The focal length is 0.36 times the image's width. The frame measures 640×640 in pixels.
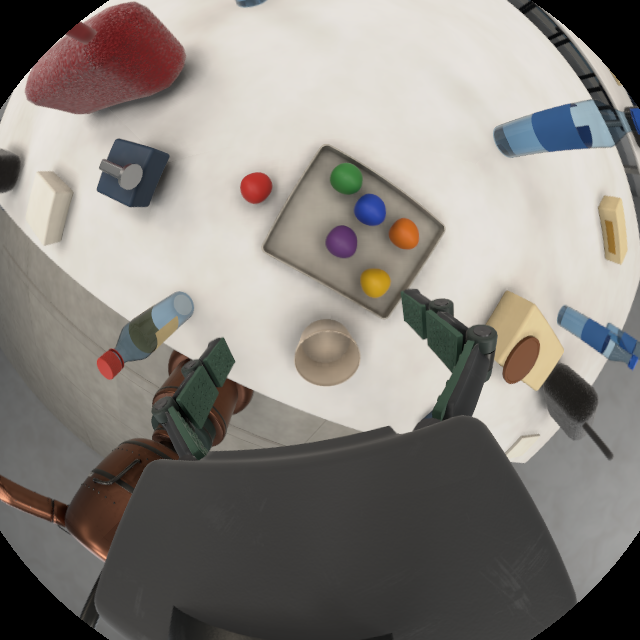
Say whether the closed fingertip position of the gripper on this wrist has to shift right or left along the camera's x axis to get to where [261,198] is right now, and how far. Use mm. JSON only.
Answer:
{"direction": "left", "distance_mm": 71}

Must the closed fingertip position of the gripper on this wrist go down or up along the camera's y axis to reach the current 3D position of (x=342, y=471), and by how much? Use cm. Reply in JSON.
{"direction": "down", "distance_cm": 2.2}

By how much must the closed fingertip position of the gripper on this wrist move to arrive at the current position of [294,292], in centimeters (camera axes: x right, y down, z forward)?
(-3.4, -4.9, 18.3)

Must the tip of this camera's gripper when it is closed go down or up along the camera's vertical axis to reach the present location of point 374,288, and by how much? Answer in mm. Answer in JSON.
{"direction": "up", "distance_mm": 50}

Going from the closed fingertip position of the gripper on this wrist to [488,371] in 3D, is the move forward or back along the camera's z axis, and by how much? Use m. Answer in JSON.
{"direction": "back", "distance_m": 0.082}

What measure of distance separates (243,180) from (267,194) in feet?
0.125

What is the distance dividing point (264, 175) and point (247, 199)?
40 mm

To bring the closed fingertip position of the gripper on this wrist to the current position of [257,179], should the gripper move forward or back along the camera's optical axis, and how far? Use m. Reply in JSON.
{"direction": "forward", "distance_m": 0.080}

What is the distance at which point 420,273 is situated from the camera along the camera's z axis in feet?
1.134

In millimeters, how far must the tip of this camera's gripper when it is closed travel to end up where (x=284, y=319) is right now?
207

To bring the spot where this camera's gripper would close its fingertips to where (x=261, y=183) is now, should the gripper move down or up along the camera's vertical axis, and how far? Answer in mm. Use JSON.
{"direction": "up", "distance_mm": 182}

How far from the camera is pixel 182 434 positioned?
0.078 meters

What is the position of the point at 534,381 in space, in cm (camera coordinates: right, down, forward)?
(49.0, 14.1, 35.2)

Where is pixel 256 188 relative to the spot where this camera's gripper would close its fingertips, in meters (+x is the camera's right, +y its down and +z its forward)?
(-0.075, -0.173, 0.082)

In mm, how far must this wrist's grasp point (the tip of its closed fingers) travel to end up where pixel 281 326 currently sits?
213

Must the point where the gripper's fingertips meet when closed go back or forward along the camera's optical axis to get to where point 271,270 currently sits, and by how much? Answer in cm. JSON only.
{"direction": "forward", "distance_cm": 16.8}

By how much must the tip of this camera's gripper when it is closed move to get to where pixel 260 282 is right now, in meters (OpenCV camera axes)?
(-0.086, -0.064, 0.174)

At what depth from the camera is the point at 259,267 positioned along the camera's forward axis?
33.5 cm

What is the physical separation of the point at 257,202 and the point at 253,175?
3.8 cm

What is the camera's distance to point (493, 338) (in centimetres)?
8.1
